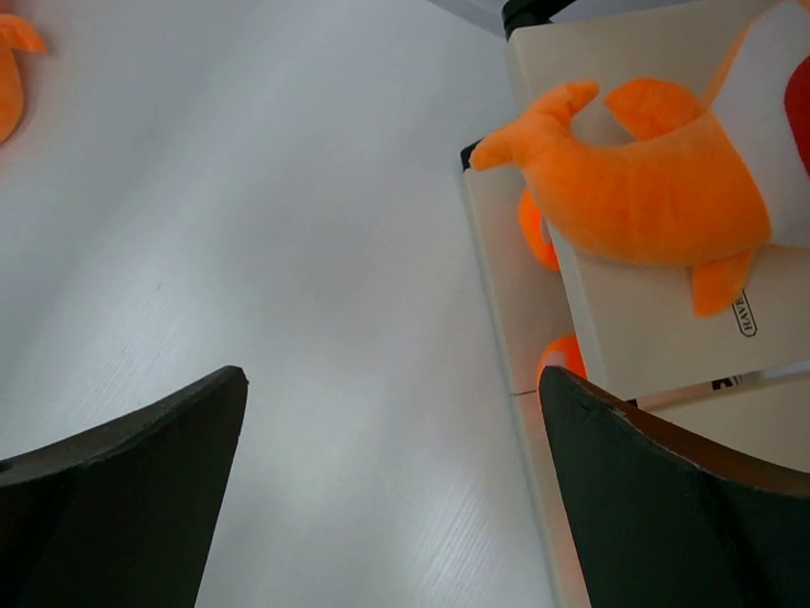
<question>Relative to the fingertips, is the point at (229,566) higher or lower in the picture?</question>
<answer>lower</answer>
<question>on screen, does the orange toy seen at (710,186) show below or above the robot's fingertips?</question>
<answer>above</answer>
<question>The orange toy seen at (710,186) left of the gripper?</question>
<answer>no</answer>
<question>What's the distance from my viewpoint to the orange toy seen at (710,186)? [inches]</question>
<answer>8.7</answer>
